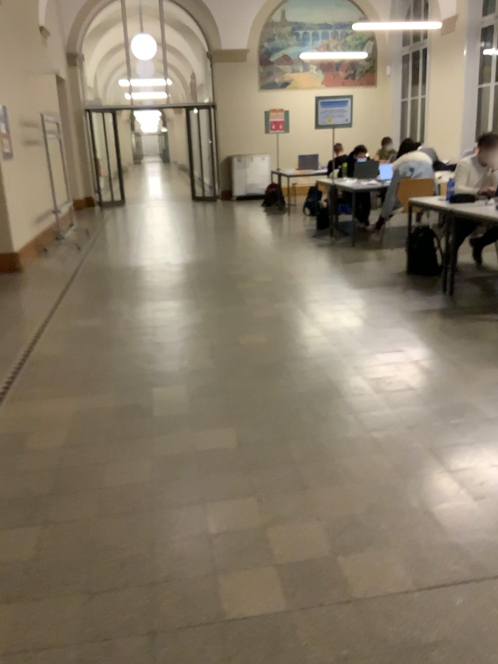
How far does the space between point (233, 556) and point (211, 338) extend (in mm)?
2281

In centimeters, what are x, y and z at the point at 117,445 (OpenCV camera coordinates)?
(-60, 52, 274)

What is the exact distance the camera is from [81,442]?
2765 mm

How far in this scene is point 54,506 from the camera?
2.29 metres

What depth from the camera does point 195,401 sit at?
126 inches

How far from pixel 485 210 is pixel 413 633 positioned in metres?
3.89

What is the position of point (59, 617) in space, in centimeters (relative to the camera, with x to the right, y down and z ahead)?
(-56, 84, 176)

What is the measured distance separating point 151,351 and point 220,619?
236 centimetres

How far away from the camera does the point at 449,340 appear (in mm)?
4013

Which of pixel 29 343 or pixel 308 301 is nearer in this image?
pixel 29 343

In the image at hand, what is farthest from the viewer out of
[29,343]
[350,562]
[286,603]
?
[29,343]

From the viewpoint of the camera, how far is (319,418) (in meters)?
2.97

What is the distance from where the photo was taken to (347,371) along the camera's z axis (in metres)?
3.55

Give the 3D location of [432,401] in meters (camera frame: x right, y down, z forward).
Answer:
(0.96, 0.36, 3.12)

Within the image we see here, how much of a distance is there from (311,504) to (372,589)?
0.48 metres

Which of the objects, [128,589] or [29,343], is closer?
[128,589]

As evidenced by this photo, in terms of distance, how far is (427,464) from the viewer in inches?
99.4

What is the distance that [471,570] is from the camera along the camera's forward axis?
1.92 m

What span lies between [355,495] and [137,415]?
123 cm

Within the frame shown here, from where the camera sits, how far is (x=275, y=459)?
2596 millimetres

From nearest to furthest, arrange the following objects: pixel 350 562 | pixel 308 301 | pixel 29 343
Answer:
pixel 350 562
pixel 29 343
pixel 308 301

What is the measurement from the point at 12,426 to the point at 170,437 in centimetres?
81

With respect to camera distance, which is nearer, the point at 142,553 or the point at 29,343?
the point at 142,553
